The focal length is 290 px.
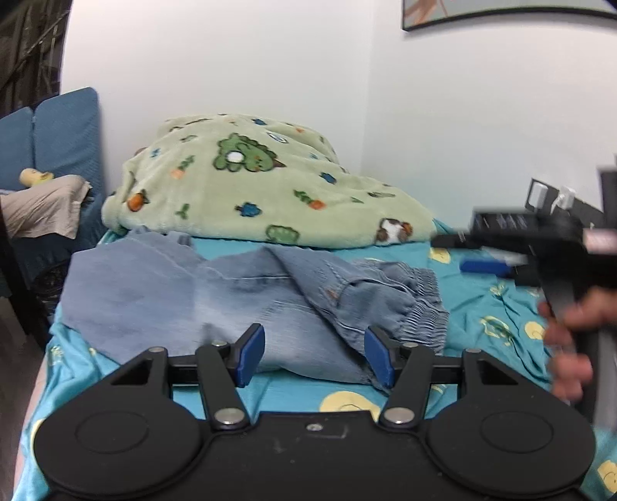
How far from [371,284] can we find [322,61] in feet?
3.928

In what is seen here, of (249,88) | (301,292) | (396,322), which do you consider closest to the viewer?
(396,322)

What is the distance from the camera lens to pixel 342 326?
12.16 inches

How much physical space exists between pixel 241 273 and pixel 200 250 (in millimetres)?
223

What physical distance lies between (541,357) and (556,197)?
402 mm

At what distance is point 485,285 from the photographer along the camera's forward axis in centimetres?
53.2

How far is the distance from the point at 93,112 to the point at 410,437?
1.342 metres

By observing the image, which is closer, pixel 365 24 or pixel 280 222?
pixel 280 222

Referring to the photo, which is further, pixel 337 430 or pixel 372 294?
pixel 372 294

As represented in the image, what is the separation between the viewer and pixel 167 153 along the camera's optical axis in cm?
69.0

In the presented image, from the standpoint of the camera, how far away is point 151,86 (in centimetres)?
86.6

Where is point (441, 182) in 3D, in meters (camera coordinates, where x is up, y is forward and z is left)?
(0.279, 0.882, -0.427)

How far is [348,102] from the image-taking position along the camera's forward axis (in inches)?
46.98

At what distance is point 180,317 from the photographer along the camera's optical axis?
1.047ft

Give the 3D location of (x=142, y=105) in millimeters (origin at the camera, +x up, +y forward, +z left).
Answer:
(661, 893, 717)

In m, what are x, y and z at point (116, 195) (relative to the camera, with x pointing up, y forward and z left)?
(0.171, 0.571, 0.491)

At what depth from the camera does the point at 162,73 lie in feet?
2.811

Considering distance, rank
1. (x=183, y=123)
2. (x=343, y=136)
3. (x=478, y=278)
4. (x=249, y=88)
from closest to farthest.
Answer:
(x=478, y=278)
(x=183, y=123)
(x=249, y=88)
(x=343, y=136)

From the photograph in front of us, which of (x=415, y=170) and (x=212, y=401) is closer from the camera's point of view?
(x=212, y=401)

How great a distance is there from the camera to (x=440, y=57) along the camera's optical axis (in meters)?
0.725

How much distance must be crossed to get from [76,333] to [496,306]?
729 millimetres

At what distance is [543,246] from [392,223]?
510 millimetres

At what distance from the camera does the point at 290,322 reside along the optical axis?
32.4 centimetres
